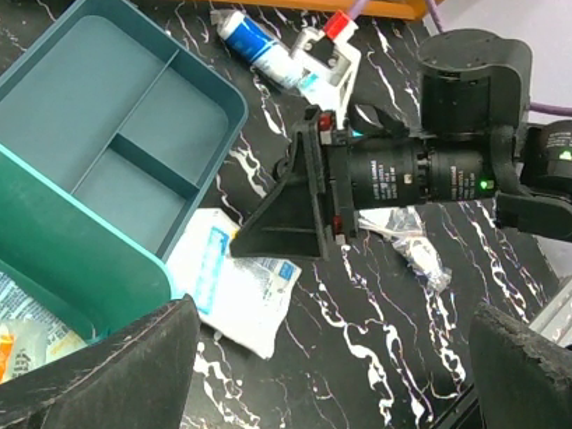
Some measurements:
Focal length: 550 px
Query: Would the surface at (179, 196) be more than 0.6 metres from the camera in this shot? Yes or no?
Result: No.
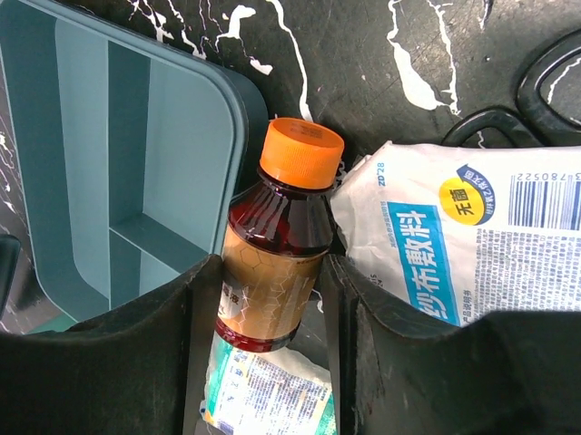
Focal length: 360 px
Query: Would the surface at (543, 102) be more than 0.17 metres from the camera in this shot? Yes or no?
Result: No.
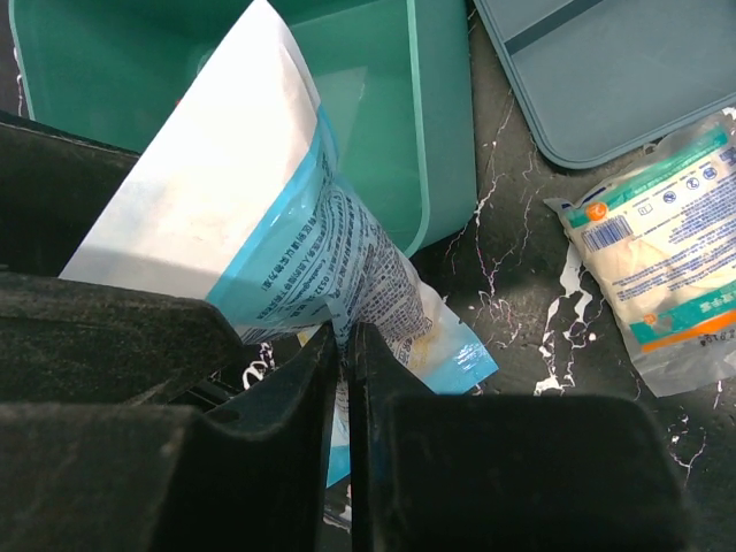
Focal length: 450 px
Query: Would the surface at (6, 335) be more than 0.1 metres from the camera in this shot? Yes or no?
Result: No.
